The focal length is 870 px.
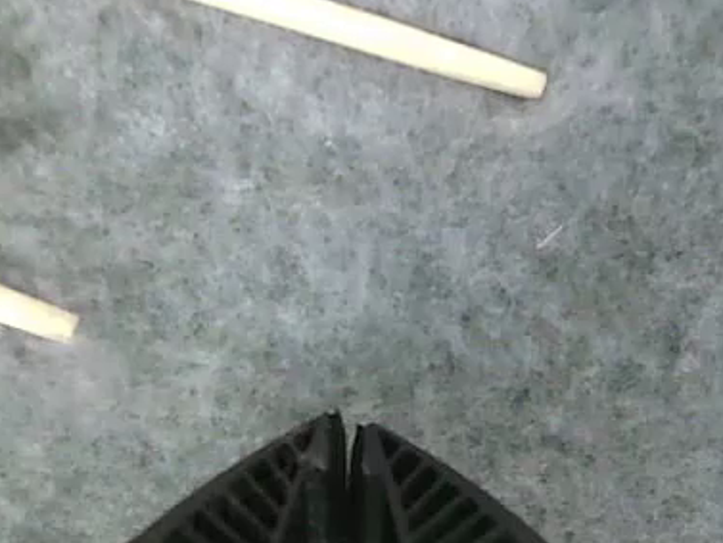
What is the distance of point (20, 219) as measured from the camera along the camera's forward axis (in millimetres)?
126

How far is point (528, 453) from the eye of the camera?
0.454 feet

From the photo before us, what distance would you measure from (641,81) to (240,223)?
6.7 cm

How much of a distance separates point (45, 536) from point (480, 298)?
0.074 meters

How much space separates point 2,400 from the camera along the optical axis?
0.127m

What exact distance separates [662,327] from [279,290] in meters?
0.062

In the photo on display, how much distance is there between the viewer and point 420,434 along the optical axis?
0.136 m

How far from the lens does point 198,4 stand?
0.420 feet

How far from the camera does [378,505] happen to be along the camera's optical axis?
112 millimetres

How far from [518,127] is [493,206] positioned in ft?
0.042

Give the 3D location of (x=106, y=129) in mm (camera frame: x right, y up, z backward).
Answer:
(-36, 20, -127)

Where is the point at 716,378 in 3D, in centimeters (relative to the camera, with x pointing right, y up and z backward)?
(5.9, -1.8, -14.2)

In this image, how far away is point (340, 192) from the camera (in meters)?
0.132

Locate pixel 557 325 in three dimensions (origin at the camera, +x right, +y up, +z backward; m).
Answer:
(0.031, -0.009, -0.138)

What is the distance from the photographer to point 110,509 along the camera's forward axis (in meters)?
0.130

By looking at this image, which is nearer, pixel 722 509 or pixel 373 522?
pixel 373 522

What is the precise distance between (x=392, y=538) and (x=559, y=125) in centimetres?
6.9

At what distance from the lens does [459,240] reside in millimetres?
135

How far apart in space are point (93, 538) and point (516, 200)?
0.268 ft
